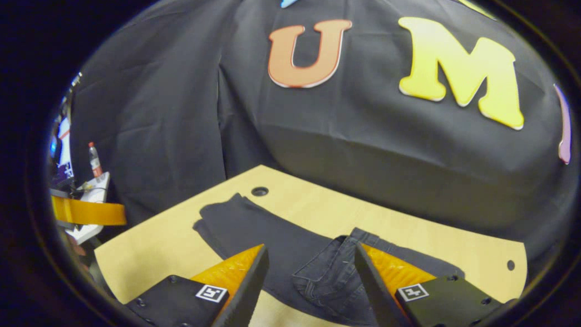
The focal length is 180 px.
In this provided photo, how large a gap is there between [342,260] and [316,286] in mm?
61

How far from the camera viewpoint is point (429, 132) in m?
0.320

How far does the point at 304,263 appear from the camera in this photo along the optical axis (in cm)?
26.7

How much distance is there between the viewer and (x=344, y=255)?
0.233 m

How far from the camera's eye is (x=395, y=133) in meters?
0.382

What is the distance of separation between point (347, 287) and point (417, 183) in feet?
1.133

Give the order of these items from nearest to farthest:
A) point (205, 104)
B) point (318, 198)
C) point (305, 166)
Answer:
point (318, 198)
point (305, 166)
point (205, 104)

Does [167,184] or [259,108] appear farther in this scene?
[167,184]

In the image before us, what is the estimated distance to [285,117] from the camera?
22.45 inches

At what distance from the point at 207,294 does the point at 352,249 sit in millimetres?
239

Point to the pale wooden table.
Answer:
[149, 249]

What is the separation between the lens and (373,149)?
0.430 metres

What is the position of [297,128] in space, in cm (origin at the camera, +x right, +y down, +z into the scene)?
(2.0, -12.7, 56.1)

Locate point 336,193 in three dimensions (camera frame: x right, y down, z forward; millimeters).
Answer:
(143, 105, 532)

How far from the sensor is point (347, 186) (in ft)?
1.720

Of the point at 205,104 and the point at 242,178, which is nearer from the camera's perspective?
the point at 242,178

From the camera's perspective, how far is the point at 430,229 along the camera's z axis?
334 mm

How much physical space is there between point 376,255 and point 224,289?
0.358 feet
